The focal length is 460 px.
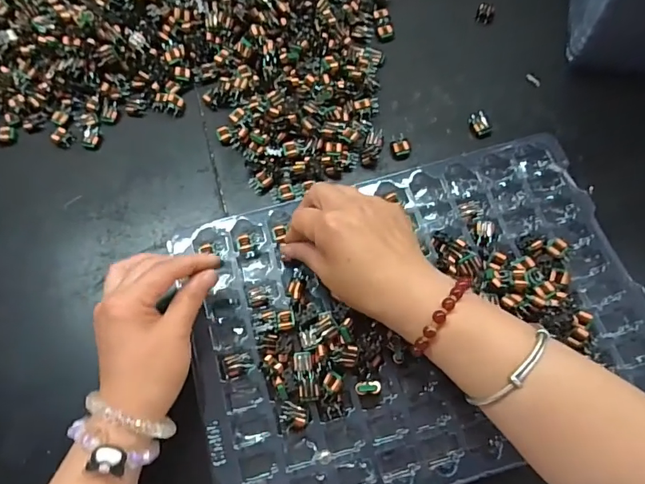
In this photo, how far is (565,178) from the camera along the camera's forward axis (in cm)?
38.9

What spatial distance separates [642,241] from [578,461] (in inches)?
12.78

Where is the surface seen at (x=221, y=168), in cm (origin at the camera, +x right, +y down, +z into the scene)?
(-9.2, -6.6, 41.5)

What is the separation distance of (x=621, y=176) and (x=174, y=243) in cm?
42.7

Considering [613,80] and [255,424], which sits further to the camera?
[613,80]

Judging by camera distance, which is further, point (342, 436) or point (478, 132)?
point (478, 132)

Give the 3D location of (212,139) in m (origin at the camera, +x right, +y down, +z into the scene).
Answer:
(-0.102, -0.094, 0.428)

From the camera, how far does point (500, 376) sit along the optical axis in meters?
0.264

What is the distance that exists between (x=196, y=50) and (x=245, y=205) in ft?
0.534

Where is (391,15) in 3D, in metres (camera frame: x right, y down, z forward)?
(0.070, -0.229, 0.482)

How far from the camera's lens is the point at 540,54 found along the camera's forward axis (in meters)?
0.452

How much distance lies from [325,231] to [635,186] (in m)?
0.344

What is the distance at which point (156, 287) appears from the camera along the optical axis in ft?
0.954

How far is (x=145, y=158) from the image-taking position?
0.420m

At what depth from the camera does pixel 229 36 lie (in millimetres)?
434

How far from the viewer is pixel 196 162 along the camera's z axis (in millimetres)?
417

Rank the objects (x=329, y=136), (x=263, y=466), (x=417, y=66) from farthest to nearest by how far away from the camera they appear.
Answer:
(x=417, y=66) > (x=329, y=136) > (x=263, y=466)

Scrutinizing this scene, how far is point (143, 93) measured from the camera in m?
0.440

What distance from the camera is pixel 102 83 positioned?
43.5 centimetres

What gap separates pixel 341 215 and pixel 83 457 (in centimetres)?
20.9

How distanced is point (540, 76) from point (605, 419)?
326 millimetres

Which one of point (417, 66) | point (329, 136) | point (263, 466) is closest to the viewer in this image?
point (263, 466)

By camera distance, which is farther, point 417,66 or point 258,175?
point 417,66
